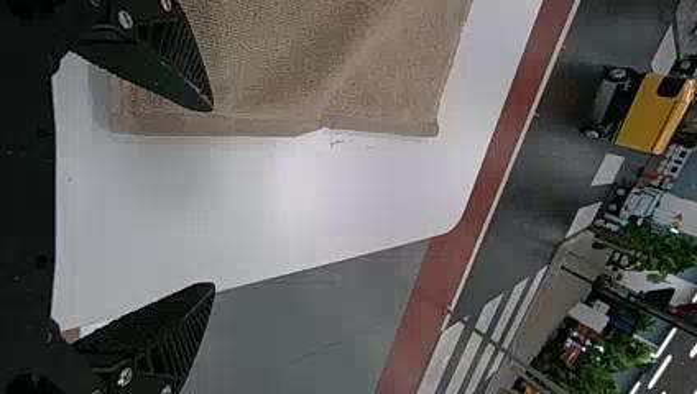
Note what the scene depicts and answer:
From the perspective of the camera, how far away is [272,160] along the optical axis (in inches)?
11.44

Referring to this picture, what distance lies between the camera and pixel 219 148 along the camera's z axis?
0.26 meters

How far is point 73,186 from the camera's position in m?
0.20

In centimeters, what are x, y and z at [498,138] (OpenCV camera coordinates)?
(103.9, -40.7, 255.0)

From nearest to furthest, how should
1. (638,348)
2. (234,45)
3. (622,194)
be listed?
(234,45) → (622,194) → (638,348)

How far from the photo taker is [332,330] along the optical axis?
2.12m

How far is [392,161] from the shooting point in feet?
1.32

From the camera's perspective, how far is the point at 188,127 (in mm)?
229

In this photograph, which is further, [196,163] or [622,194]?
[622,194]

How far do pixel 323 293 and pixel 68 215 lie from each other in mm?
1759

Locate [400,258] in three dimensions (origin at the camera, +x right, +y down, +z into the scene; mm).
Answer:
(303, 412, 2328)

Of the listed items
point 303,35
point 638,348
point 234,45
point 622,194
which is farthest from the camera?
point 638,348

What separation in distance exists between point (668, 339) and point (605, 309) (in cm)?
157.8

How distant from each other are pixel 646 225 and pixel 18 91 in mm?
10565

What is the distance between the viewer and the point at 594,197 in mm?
6311

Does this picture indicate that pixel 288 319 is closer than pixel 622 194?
Yes

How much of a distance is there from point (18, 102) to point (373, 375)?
120.73 inches

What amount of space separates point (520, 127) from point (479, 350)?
3.32 meters

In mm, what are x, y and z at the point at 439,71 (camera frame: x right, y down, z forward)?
(91, -131, 376)

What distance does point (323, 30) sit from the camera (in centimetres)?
26.4

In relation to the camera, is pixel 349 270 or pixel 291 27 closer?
pixel 291 27

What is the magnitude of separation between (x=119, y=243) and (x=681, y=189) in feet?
46.03

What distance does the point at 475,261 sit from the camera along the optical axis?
3.29m
